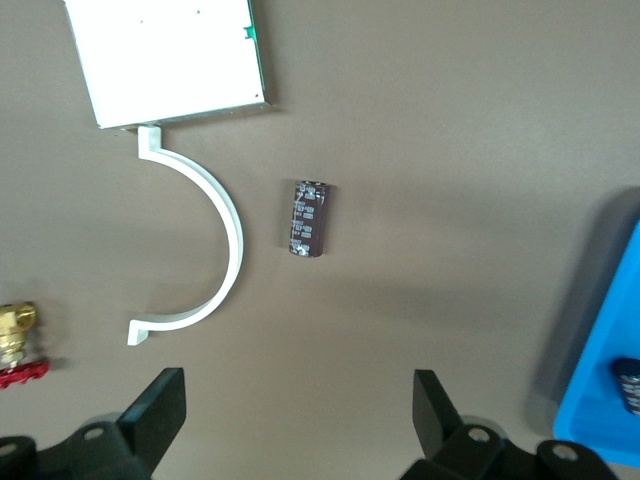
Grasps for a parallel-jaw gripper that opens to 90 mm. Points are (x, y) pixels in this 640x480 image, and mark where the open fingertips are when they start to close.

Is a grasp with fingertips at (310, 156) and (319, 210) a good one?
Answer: No

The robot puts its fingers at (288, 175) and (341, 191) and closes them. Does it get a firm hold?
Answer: Yes

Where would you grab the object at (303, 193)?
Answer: [[281, 213], [338, 219]]

